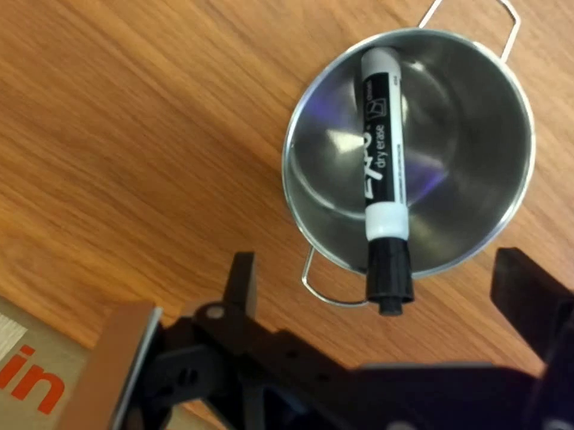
Let me know the depth of the silver pot at [470, 150]. Use centimetres. Reply in plain English. Looks like 20.9 cm.
farther from camera: the marker at [382, 143] or pixel [410, 164]? Reply in plain English. Pixel [410, 164] lies farther out.
Which sits in front relative to the camera, pixel [523, 116] or pixel [364, 400]? Reply in plain English. Pixel [364, 400] sits closer.
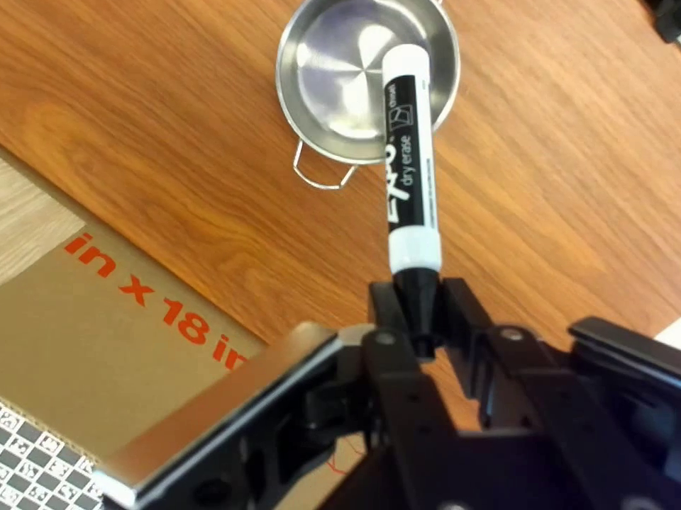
Let me know the depth of the pot at [335, 85]. Use centimetres. Reply in plain English. Looks like 33.7 cm.
farther from camera: the marker at [406, 155] or pixel [88, 126]? Reply in plain English. Pixel [88, 126] lies farther out.
Which sits in front relative to the camera, pixel [492, 454] or pixel [115, 123]? Reply in plain English. Pixel [492, 454] sits closer.
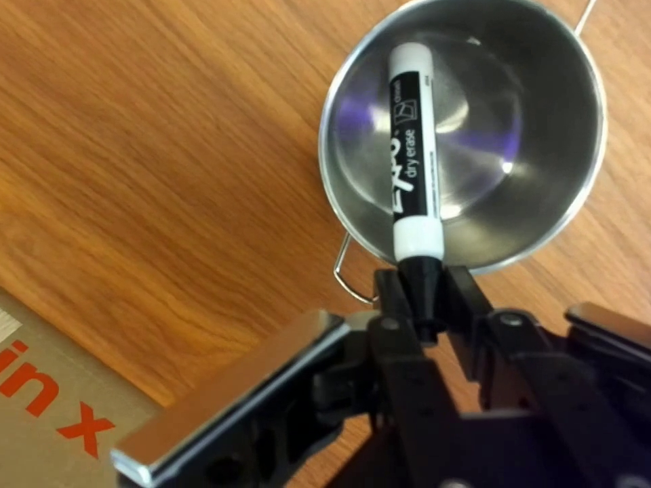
Let me know the depth of the marker at [413, 149]. Use centimetres. Reply in plain English. Looks like 18.0 cm.
Which sits in front relative to the camera, pixel [336, 68] or pixel [415, 123]? Reply in plain English. Pixel [415, 123] sits closer.
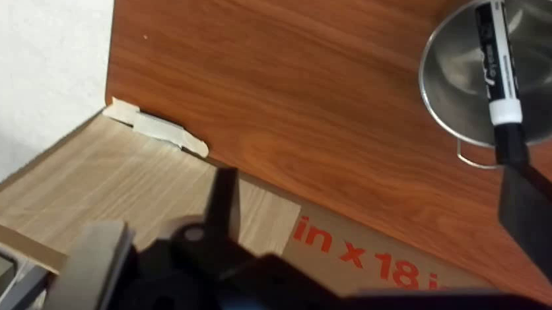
Let me know the depth of the black-and-white marker at [502, 60]. Use centimetres. Reply in plain English. Looks like 28.8 cm.
Which sits in front relative to the camera, pixel [46, 212] or pixel [276, 275]? Reply in plain English. Pixel [276, 275] sits closer.
